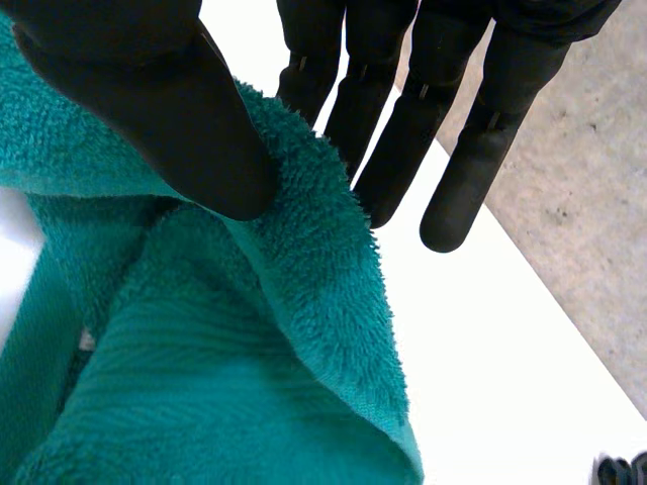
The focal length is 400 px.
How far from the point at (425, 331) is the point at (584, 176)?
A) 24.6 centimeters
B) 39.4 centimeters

B

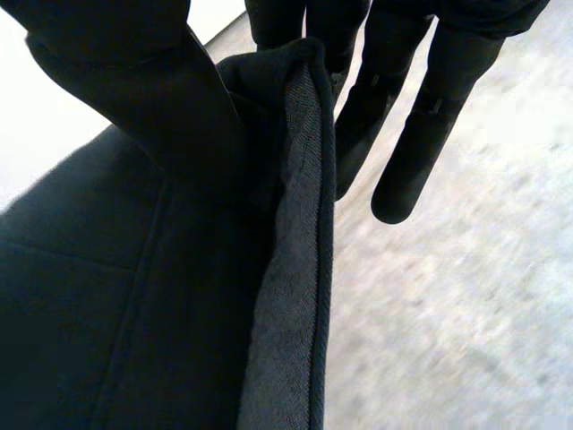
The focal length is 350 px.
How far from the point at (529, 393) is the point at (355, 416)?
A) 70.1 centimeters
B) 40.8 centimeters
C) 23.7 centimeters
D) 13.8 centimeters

C

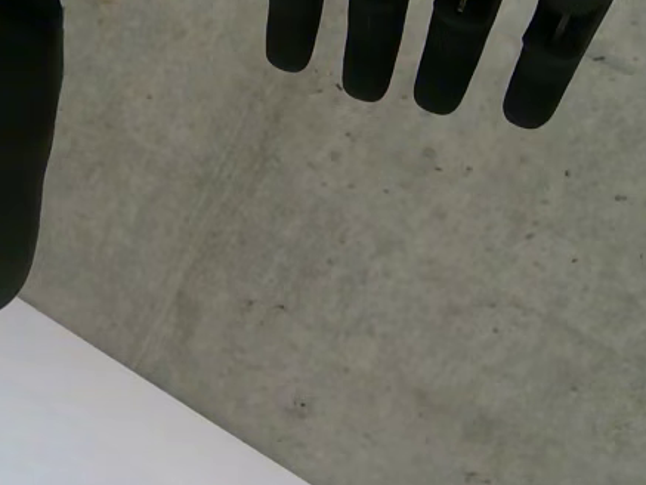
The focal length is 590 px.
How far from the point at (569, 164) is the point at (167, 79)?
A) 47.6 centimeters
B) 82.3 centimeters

A

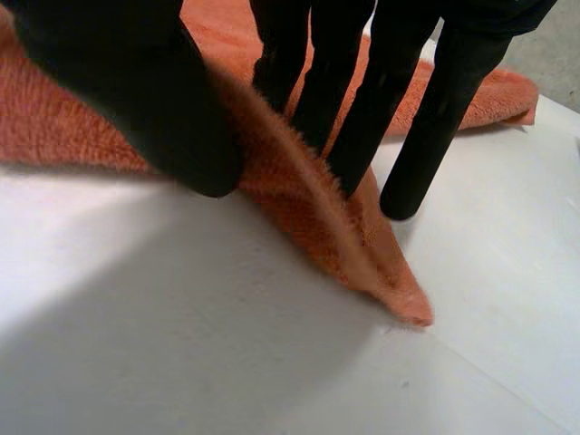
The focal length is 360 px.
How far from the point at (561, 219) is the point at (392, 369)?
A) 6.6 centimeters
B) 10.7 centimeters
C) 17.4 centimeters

C

